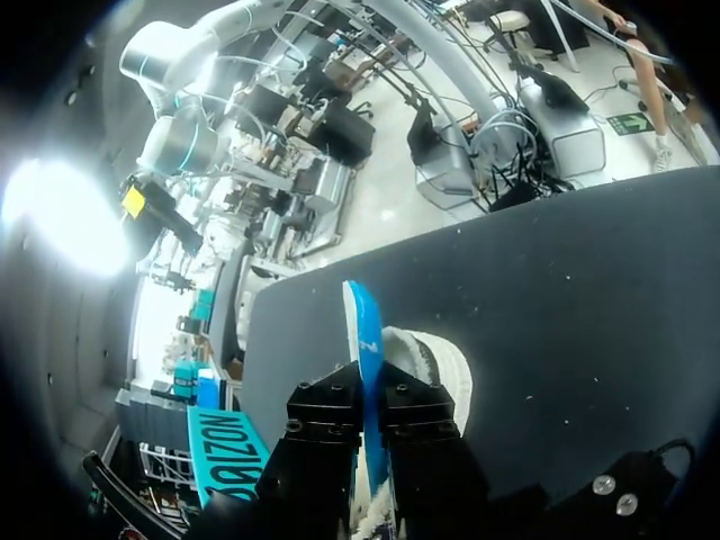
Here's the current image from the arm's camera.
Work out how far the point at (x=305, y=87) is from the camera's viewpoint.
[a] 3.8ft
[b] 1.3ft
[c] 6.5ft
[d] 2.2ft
[c]
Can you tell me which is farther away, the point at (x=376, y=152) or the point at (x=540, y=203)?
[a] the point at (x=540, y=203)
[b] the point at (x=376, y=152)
[b]
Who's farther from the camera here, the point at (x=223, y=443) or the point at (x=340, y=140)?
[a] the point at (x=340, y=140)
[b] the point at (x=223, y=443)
[a]
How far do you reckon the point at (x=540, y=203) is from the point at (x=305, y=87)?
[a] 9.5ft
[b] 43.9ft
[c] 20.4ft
[a]
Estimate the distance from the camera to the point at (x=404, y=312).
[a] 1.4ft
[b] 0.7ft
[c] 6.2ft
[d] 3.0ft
[b]
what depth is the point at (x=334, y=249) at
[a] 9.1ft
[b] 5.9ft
[b]
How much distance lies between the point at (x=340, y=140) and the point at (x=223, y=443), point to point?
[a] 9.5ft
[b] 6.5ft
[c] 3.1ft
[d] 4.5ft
[b]
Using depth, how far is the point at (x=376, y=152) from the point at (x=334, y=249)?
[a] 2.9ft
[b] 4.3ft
[a]
